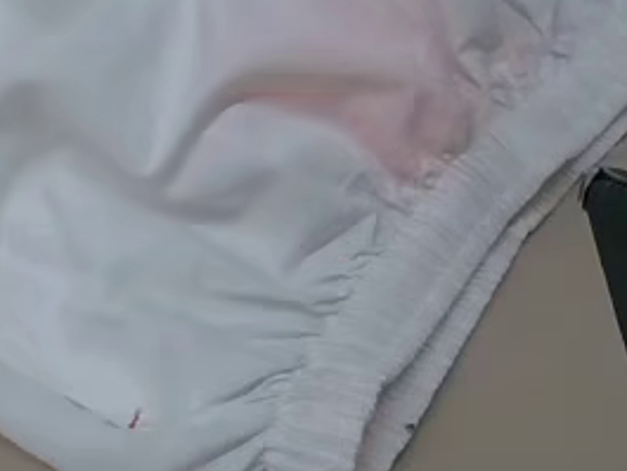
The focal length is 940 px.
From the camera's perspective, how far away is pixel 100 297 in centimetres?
29.0

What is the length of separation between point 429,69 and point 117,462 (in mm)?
168

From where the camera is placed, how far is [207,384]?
0.27 m

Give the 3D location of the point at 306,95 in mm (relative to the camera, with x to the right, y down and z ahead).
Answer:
(-3, -48, 321)

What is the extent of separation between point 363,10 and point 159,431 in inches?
6.41

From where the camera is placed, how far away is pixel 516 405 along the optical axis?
263 millimetres

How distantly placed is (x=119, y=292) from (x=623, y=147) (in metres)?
0.18

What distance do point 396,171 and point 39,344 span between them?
0.12 meters

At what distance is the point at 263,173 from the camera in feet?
1.01

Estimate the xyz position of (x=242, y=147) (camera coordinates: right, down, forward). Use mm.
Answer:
(-24, -29, 313)

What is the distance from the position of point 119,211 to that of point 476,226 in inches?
4.50

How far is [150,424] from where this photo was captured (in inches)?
10.21

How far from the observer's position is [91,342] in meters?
0.28

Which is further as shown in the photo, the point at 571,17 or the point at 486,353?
the point at 571,17

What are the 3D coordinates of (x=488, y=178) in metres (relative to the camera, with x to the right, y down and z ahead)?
(0.055, -0.019, 0.310)

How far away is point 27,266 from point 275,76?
0.10 metres

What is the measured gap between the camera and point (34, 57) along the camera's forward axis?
12.69 inches

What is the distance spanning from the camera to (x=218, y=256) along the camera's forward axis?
0.972 ft

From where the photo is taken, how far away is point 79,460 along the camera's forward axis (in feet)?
0.83

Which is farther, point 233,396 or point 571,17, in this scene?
point 571,17

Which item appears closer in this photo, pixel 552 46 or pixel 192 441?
pixel 192 441
